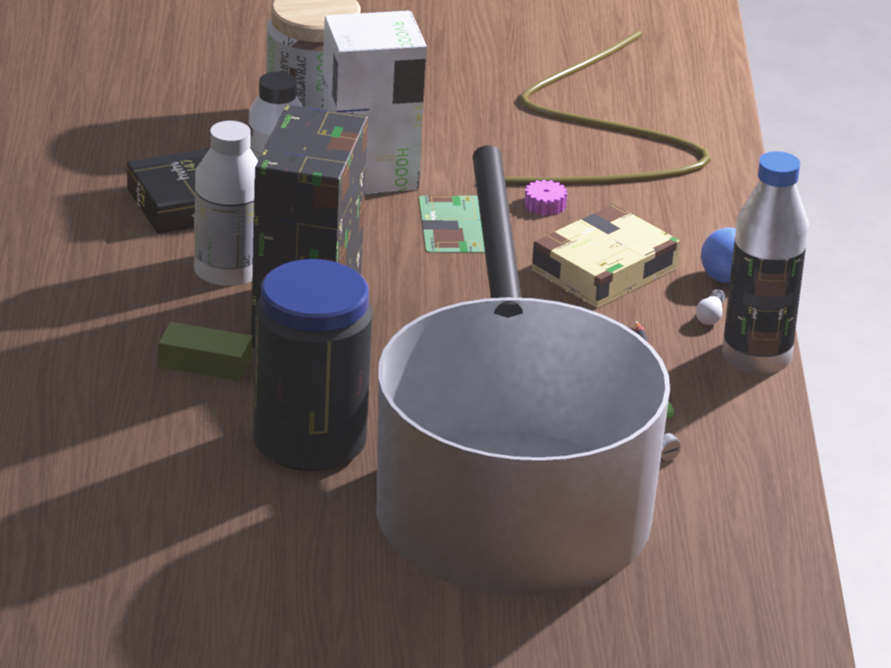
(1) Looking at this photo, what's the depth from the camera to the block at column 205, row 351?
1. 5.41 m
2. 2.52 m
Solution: 2.
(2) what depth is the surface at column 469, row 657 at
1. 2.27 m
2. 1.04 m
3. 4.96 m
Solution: 1.
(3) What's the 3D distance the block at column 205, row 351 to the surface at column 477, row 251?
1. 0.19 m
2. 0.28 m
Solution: 2.
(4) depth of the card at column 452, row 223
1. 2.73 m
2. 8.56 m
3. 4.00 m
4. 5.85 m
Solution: 1.
